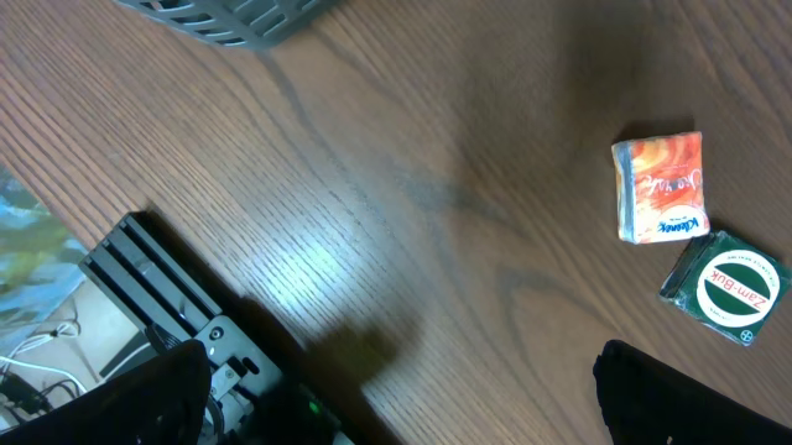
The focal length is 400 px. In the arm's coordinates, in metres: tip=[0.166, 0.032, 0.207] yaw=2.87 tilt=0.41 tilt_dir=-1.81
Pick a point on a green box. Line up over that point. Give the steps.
Green box: pixel (727, 283)
Where the gripper would land: (401, 252)
Gap right in the picture: about 0.232 m
Gap up in the picture: about -0.015 m
Picture right, in the arm's axes = (cos(yaw), sin(yaw)) = (cos(2.87), sin(2.87)) = (-0.963, 0.268)
Picture up, in the arm's axes = (-sin(yaw), cos(yaw)) = (-0.268, -0.963)
Move = gap right * picture right + gap up * picture up = 0.232 * (-0.963, 0.268) + (-0.015) * (-0.268, -0.963) = (-0.219, 0.077) m
New position = tip + move = (0.166, 0.032) + (-0.219, 0.077) = (-0.053, 0.109) m
Length of the move = sqrt((-0.219)^2 + 0.077^2) = 0.232 m
Lined up to begin with (within 0.02 m)? 0.232 >= 0.02, so no
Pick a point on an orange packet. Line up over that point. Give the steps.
Orange packet: pixel (658, 161)
Where the gripper would land: (401, 252)
Gap right in the picture: about 0.175 m
Gap up in the picture: about 0.069 m
Picture right, in the arm's axes = (cos(yaw), sin(yaw)) = (cos(2.87), sin(2.87)) = (-0.963, 0.268)
Picture up, in the arm's axes = (-sin(yaw), cos(yaw)) = (-0.268, -0.963)
Move = gap right * picture right + gap up * picture up = 0.175 * (-0.963, 0.268) + 0.069 * (-0.268, -0.963) = (-0.187, -0.020) m
New position = tip + move = (0.166, 0.032) + (-0.187, -0.020) = (-0.021, 0.012) m
Length of the move = sqrt((-0.187)^2 + (-0.020)^2) = 0.188 m
Lined up to begin with (within 0.02 m)? 0.188 >= 0.02, so no
